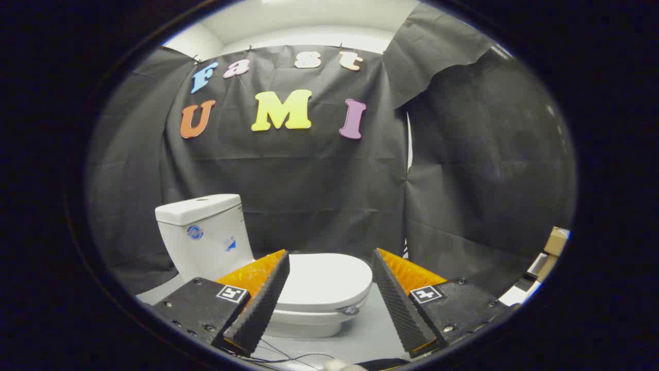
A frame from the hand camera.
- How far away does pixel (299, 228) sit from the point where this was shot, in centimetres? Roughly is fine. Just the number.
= 112
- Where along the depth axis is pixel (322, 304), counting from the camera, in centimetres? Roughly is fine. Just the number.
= 35
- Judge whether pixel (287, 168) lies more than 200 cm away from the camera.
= No
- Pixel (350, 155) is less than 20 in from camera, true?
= No
